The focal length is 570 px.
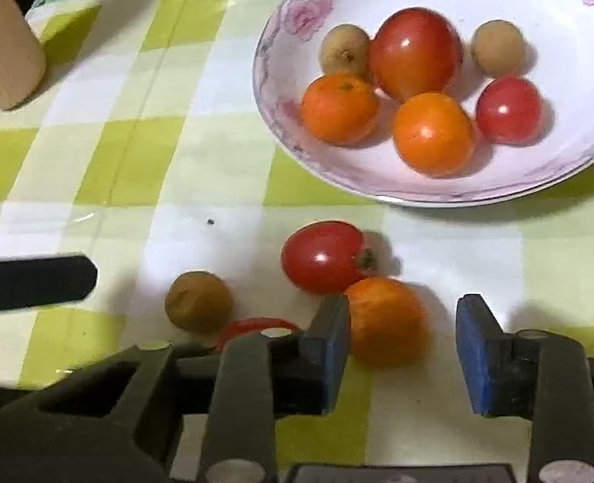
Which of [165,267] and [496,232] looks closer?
[496,232]

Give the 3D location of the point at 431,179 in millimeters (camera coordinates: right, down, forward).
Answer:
(54, -25, 223)

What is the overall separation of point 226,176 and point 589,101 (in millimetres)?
171

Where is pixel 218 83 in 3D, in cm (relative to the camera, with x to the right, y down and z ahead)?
(-4.5, -8.7, 30.6)

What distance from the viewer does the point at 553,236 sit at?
207 millimetres

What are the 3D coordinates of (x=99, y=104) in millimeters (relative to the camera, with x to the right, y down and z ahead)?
(-124, -80, 328)

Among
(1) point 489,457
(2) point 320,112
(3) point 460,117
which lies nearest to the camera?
(1) point 489,457

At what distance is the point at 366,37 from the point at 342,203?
0.077 metres

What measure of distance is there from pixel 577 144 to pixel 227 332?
0.155m

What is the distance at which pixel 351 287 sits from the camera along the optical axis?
0.203 meters

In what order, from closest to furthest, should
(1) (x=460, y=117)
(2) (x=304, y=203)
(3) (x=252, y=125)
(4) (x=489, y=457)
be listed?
1. (4) (x=489, y=457)
2. (1) (x=460, y=117)
3. (2) (x=304, y=203)
4. (3) (x=252, y=125)

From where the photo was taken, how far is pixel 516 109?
0.210 m

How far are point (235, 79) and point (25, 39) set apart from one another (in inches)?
6.26

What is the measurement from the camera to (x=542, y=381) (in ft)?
0.260

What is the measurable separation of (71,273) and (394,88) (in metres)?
0.151

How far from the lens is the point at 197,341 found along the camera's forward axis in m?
0.233

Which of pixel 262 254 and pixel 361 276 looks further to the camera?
pixel 262 254

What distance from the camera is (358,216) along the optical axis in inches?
9.46

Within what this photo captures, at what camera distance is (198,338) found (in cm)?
23.3

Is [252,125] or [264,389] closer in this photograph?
[264,389]

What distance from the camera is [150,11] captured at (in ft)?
1.186

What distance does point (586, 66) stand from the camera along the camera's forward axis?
22.6 cm

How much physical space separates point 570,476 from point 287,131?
0.197 meters
